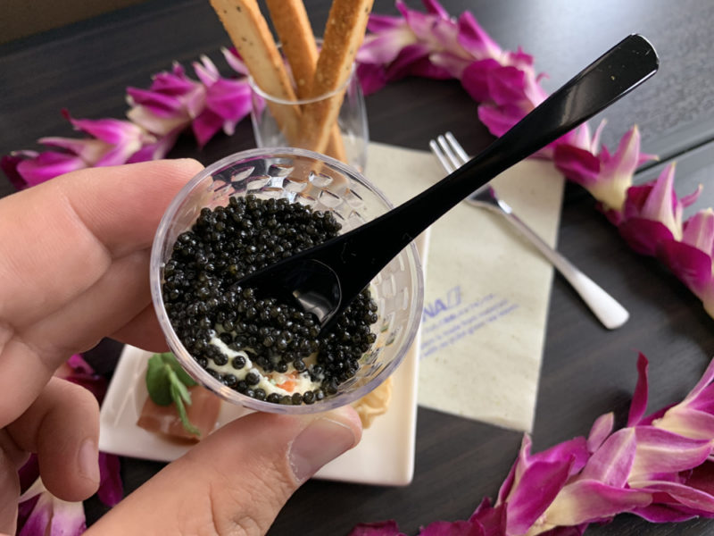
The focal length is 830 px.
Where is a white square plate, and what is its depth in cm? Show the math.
Pixel: (351, 465)
Edges: (102, 414), (415, 433)
Size in the image = sqrt((415 - 102)^2 + (433 - 414)^2) = 314 px
Physical size: about 10.3 cm
Distance from the camera = focal length * physical size / size in the image = 830 * 10.3 / 314 = 27.2 cm
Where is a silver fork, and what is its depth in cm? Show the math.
Pixel: (558, 261)
Edges: (433, 139), (622, 323)
Size in the image = sqrt((622 - 433)^2 + (323 - 139)^2) = 264 px
Physical size: about 9.8 cm
Distance from the camera = focal length * physical size / size in the image = 830 * 9.8 / 264 = 30.8 cm
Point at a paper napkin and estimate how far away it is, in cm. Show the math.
Pixel: (480, 290)
Edges: (429, 154), (496, 424)
Size in the image = sqrt((496 - 429)^2 + (424 - 154)^2) = 278 px
Physical size: about 10.3 cm
Distance from the camera = focal length * physical size / size in the image = 830 * 10.3 / 278 = 30.8 cm
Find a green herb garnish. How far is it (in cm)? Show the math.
Pixel: (170, 386)
Edges: (154, 354), (195, 434)
Size in the image = sqrt((195 - 154)^2 + (434 - 354)^2) = 90 px
Physical size: about 3.0 cm
Distance from the camera = focal length * physical size / size in the image = 830 * 3.0 / 90 = 27.7 cm
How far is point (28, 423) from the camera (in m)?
0.271
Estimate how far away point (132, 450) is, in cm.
26.9
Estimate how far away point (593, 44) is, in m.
0.364
